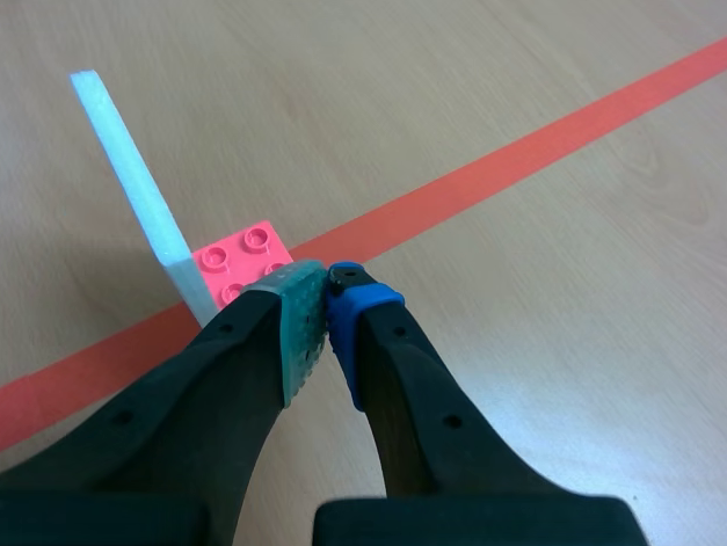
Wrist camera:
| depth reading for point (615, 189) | 22.7 centimeters |
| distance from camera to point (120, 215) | 19.2 centimeters |
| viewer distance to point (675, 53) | 27.9 centimeters |
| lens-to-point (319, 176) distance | 21.1 centimeters |
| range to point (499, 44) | 26.4 centimeters |
